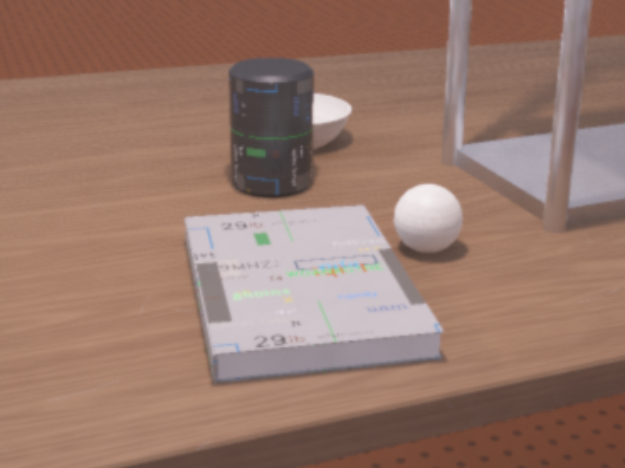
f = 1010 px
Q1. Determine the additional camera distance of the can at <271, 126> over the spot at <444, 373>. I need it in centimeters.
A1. The can at <271, 126> is 23.1 centimetres farther back.

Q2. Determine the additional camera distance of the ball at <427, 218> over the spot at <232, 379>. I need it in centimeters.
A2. The ball at <427, 218> is 13.8 centimetres farther back.

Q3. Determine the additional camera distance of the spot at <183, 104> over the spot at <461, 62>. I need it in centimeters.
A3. The spot at <183, 104> is 21.5 centimetres farther back.

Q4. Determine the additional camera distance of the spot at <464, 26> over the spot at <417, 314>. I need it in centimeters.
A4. The spot at <464, 26> is 26.0 centimetres farther back.

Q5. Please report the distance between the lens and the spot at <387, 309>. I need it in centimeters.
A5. The depth is 66.0 centimetres.

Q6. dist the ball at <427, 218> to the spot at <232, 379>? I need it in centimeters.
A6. I get 21.7 centimetres.

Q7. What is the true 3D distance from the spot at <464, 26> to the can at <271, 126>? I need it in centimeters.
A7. Estimated: 20.9 centimetres.

